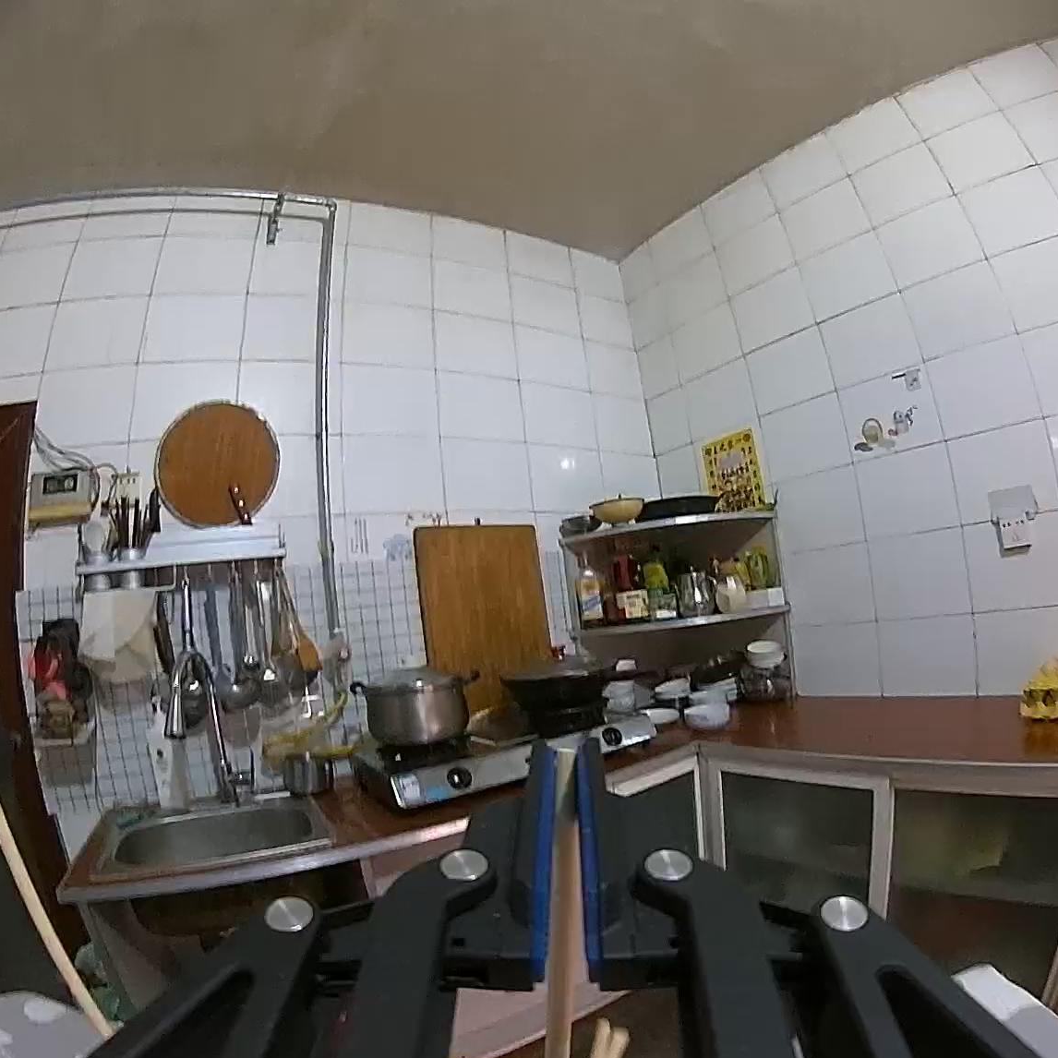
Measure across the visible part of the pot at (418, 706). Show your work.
True size ≈ 17.7 cm
Edge pixels: (413, 667), (413, 745)
Size in pixels = 745 − 667 = 78 px
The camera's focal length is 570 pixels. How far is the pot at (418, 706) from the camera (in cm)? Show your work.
Depth = focal length × true size / size in pixels = 570 × 17.7 / 78 = 129.3 cm
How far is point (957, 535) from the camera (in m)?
1.326
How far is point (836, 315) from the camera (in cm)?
153.1
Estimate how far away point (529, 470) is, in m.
1.945
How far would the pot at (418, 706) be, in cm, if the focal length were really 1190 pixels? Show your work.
Depth = focal length × true size / size in pixels = 1190 × 17.7 / 78 = 270.0 cm
